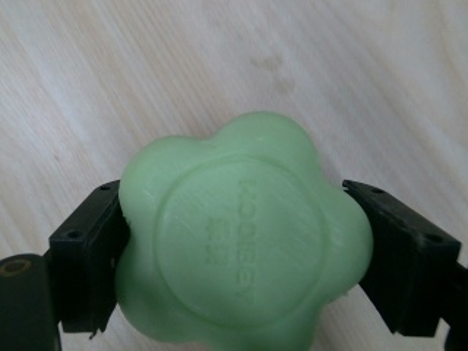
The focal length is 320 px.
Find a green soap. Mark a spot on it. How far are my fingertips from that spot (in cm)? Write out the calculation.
Where the fingertips would meet: pixel (229, 199), depth ≈ 11.2 cm
Green soap: pixel (249, 249), depth ≈ 6.8 cm
Ahead = object depth - fingertip depth = 6.8 - 11.2 = -4.4 cm
Right of the fingertips ≈ 0.1 cm
Down from the fingertips ≈ 0.7 cm
Straight-line distance = sqrt(ahead^2 + right^2 + down^2) = sqrt((-4.4)^2 + 0.1^2 + 0.7^2) = 4.5 cm
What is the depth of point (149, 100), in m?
0.124
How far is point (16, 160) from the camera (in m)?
0.125
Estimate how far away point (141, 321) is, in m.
0.075
